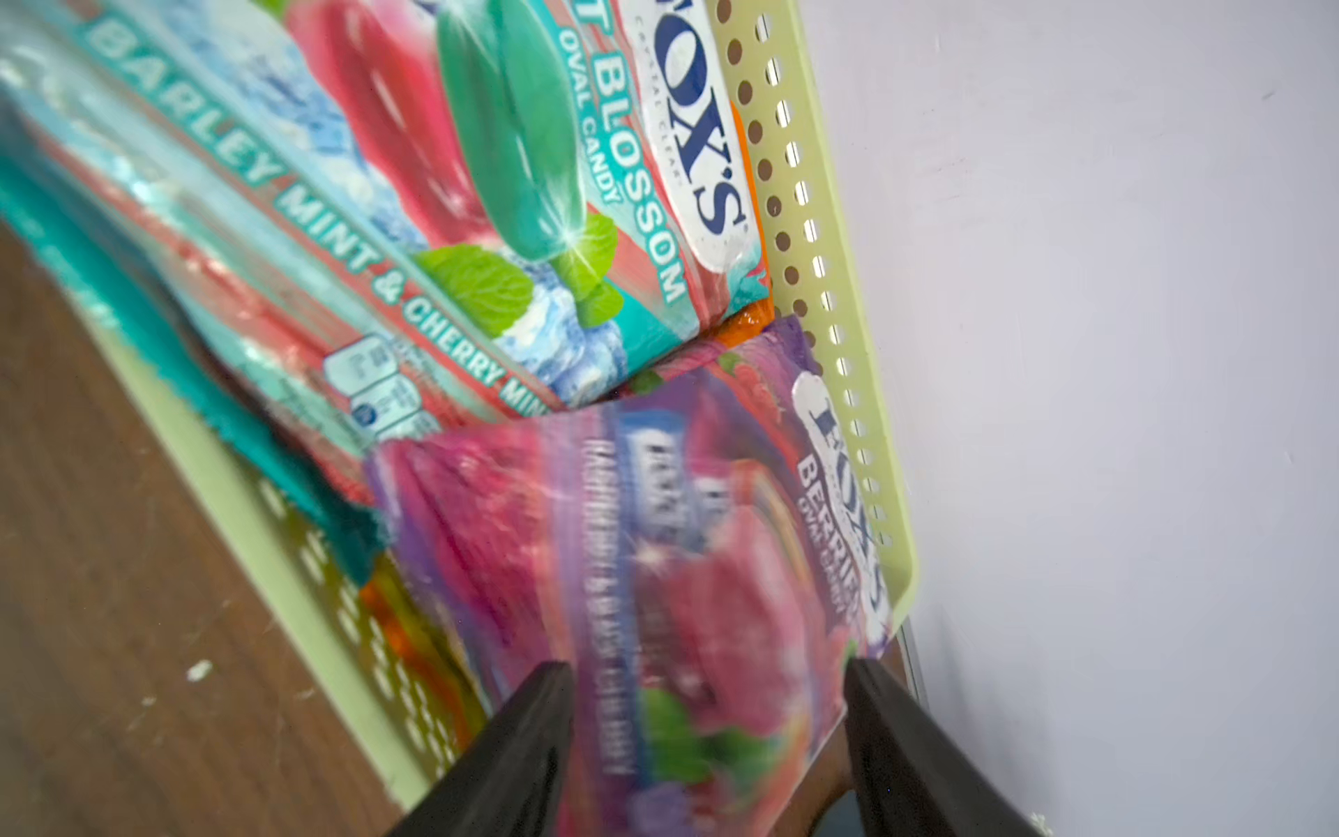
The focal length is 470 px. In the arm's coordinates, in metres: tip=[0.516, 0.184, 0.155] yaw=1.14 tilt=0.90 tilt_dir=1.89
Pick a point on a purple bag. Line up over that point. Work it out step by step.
Purple bag: pixel (651, 522)
Spot straight below the gripper: (613, 651)
Error right in the image ≈ 0.010 m
Error up in the image ≈ 0.029 m
Image right, in the arm's axes = (cos(yaw), sin(yaw)) = (cos(1.14), sin(1.14)) = (0.418, 0.909)
Image up, in the arm's axes = (-sin(yaw), cos(yaw)) = (-0.909, 0.418)
Move = error right * image right + error up * image up = 0.010 * (0.418, 0.909) + 0.029 * (-0.909, 0.418) = (-0.022, 0.021) m
New position = tip + move = (0.516, 0.184) + (-0.022, 0.021) = (0.494, 0.205) m
Distance to move = sqrt((-0.022)^2 + 0.021^2) = 0.030 m
Lined up before the move (within 0.02 m)? 0.030 >= 0.02, so no
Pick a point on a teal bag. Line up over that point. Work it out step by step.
Teal bag: pixel (434, 218)
Spot straight below the gripper: (613, 651)
Error right in the image ≈ -0.043 m
Error up in the image ≈ 0.093 m
Image right, in the arm's axes = (cos(yaw), sin(yaw)) = (cos(1.14), sin(1.14)) = (0.418, 0.909)
Image up, in the arm's axes = (-sin(yaw), cos(yaw)) = (-0.909, 0.418)
Move = error right * image right + error up * image up = -0.043 * (0.418, 0.909) + 0.093 * (-0.909, 0.418) = (-0.103, 0.000) m
New position = tip + move = (0.516, 0.184) + (-0.103, 0.000) = (0.413, 0.184) m
Distance to move = sqrt((-0.103)^2 + 0.000^2) = 0.103 m
Lined up before the move (within 0.02 m)? 0.103 >= 0.02, so no
